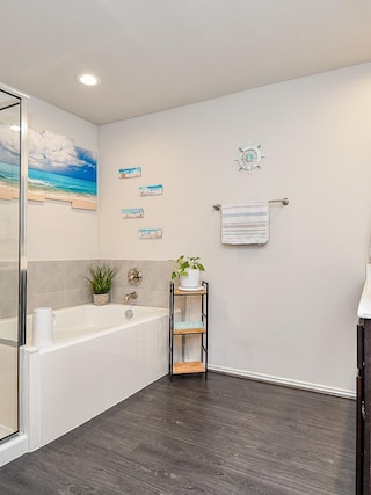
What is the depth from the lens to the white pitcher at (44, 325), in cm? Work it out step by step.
Opposite edges: (44, 307), (42, 347)
True span parallel to the image plane ~ 24.1 cm
Span in pixels = sqrt((44 - 42)**2 + (347 - 307)**2) = 40 px
Focal length ~ 330 px
Distance = focal length * true span / span in pixels = 330 * 24.1 / 40 = 198.8 cm
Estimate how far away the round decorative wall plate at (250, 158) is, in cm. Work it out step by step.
Opposite edges: (236, 157), (265, 157)
True span parallel to the image plane ~ 24.2 cm
Span in pixels = 265 - 236 = 29 px
Distance = focal length * true span / span in pixels = 330 * 24.2 / 29 = 275.4 cm
